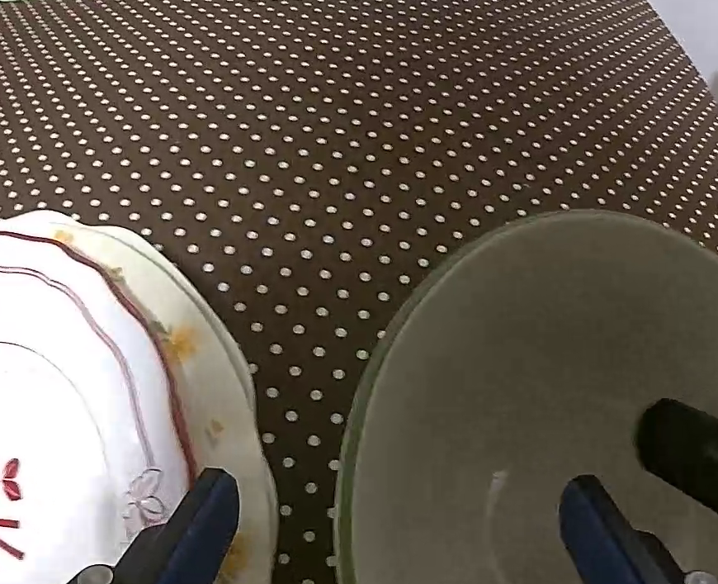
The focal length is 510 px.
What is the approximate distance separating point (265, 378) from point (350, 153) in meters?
0.119

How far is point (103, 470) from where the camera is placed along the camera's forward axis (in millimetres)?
133

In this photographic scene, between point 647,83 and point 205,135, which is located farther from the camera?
point 647,83

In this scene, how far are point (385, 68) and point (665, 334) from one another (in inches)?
9.02

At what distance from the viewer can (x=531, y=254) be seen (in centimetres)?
10.1

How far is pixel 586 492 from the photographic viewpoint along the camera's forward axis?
91 mm

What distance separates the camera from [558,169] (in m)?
0.251

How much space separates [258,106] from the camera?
0.838 ft

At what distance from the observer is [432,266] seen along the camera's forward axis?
21.3 centimetres

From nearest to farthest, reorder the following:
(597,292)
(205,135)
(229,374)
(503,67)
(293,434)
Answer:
(597,292), (229,374), (293,434), (205,135), (503,67)

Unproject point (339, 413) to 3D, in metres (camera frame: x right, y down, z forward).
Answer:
(-0.007, 0.044, 0.181)

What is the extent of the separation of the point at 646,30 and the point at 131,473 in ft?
1.626

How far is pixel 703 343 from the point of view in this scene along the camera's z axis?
0.109 metres

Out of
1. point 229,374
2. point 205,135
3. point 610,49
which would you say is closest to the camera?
point 229,374

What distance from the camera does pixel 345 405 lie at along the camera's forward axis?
182 mm

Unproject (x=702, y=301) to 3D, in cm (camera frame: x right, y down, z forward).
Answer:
(8.5, 0.1, 10.6)

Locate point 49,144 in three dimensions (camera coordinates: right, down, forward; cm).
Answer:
(-17.3, -8.6, 23.7)

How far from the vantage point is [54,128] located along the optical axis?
0.799 ft

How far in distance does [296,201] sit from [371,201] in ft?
0.111

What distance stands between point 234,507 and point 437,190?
175 mm

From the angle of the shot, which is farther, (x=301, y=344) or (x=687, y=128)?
(x=687, y=128)

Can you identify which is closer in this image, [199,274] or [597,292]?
[597,292]

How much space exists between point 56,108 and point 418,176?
0.219 metres
